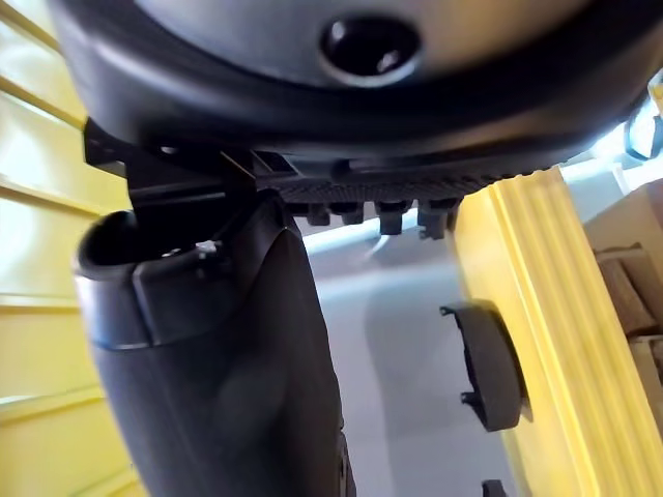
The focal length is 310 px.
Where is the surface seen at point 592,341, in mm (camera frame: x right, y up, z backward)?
(155, -54, -191)

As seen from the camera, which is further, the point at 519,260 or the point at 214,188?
the point at 519,260

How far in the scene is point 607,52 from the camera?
0.144 ft

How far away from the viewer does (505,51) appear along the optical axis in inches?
1.75

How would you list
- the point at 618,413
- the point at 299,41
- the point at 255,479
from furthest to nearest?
the point at 618,413 → the point at 255,479 → the point at 299,41

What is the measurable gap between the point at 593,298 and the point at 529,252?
45mm

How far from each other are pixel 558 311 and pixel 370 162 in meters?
0.20

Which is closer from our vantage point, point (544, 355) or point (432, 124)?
point (432, 124)

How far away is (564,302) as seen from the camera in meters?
0.20

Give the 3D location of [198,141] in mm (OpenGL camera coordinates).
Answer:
(-25, 20, -57)

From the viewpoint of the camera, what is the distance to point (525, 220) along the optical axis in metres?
0.20

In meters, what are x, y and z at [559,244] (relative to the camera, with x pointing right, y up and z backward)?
(0.140, 0.005, -0.198)

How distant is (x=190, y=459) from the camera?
5.7 cm

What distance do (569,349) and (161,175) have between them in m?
0.23

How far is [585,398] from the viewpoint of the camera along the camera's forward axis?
19.1cm

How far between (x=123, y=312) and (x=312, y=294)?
0.136 ft

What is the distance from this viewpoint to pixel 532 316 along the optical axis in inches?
8.21

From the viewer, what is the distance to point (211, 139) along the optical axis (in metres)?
0.06

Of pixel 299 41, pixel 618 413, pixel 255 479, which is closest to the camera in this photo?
pixel 299 41

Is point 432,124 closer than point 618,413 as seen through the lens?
Yes

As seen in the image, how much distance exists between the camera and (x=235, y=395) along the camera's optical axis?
5.6 centimetres

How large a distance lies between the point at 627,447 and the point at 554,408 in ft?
0.13
